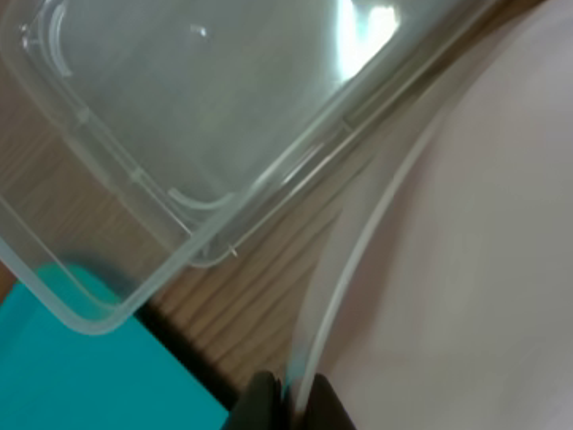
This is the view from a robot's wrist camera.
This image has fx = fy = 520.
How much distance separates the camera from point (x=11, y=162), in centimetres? Close to 32.7 centimetres.
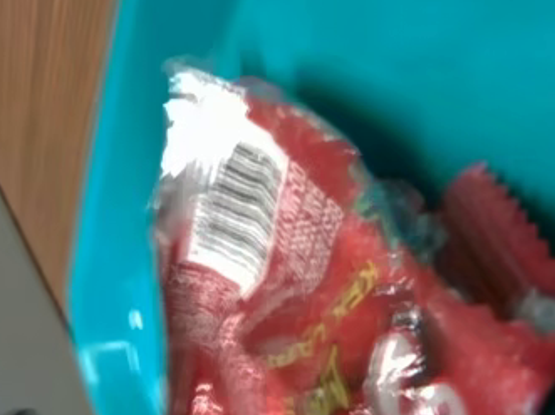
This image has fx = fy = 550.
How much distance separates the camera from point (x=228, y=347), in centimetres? Close to 10.0 centimetres.
